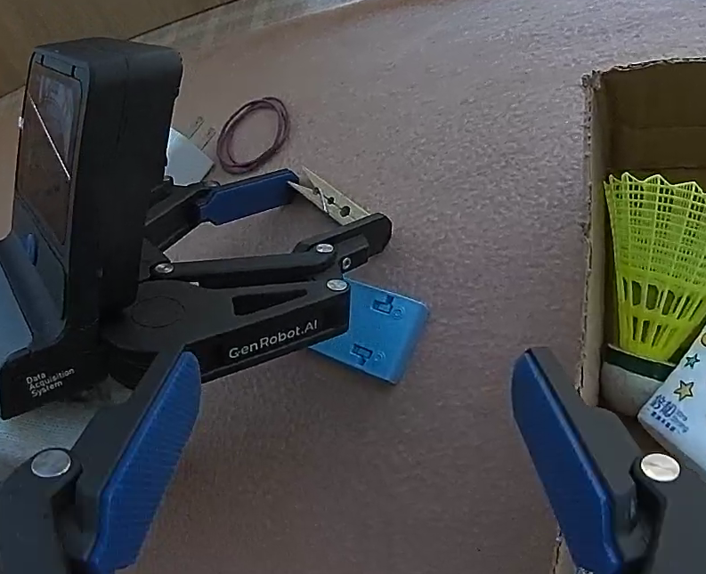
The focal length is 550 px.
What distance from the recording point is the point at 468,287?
237mm

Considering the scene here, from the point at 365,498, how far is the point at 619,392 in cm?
11.3

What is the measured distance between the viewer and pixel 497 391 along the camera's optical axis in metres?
0.217

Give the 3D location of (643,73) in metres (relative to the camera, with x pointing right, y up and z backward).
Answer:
(0.104, 0.073, -0.165)

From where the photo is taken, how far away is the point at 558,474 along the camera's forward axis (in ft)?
0.292

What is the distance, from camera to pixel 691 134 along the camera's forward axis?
18.6cm

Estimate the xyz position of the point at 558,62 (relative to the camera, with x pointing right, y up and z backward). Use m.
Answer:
(0.108, 0.114, -0.254)

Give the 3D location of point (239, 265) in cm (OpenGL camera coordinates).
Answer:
(-4.2, 0.7, -20.2)

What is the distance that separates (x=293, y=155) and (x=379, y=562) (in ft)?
0.720

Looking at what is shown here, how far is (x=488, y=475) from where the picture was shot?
206mm

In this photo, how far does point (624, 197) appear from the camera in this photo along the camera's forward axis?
0.542 ft

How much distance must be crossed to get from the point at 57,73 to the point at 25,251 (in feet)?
0.218

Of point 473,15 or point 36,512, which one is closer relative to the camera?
point 36,512

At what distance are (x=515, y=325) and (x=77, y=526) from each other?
0.189m

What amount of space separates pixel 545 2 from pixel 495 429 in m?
0.232

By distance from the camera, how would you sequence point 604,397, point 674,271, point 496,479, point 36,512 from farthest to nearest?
point 496,479 → point 604,397 → point 674,271 → point 36,512

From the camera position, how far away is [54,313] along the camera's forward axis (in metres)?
0.152

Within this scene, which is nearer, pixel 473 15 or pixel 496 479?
pixel 496 479

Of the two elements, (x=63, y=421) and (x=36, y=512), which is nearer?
(x=36, y=512)

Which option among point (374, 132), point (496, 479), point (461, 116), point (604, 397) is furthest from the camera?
point (374, 132)

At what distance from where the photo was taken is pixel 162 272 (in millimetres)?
193

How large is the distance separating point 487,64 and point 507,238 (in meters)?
0.105

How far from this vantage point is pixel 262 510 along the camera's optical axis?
240 millimetres
